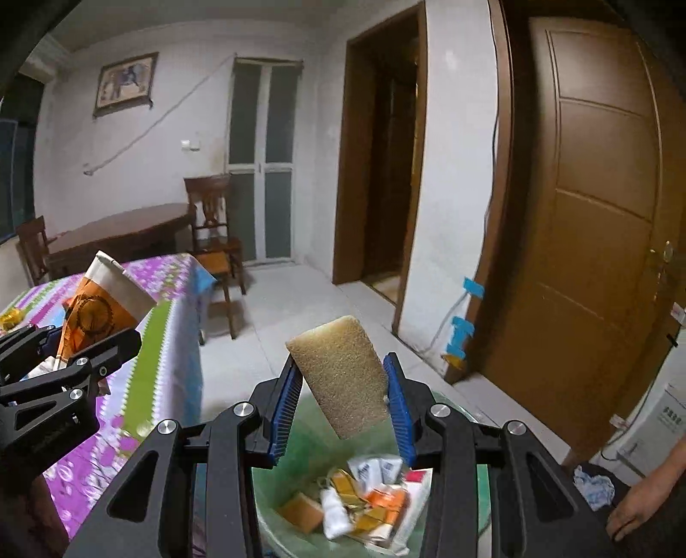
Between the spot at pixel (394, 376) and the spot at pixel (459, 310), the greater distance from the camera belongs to the spot at pixel (459, 310).
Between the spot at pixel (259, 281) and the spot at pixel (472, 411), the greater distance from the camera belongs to the spot at pixel (259, 281).
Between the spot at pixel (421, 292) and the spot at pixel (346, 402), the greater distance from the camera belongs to the spot at pixel (421, 292).
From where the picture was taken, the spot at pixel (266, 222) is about 239.0 cm away.
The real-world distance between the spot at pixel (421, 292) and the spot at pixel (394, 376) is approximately 129.0 cm.
